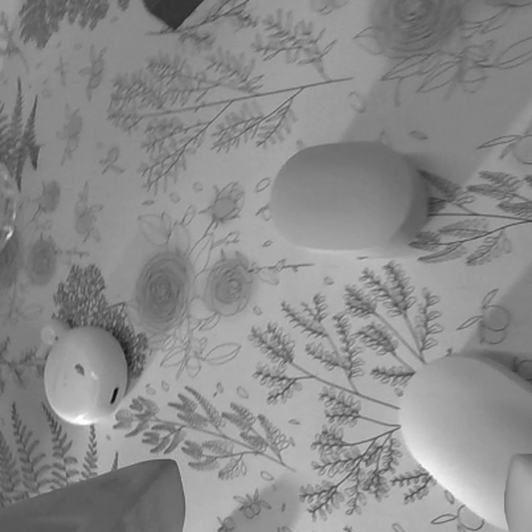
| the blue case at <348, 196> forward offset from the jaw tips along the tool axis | 10.9 cm |
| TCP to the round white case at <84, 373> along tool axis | 14.0 cm |
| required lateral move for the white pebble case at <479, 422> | right |
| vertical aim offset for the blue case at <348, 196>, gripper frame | 2.3 cm up |
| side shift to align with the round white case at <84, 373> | 12.4 cm left |
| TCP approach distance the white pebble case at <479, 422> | 5.1 cm |
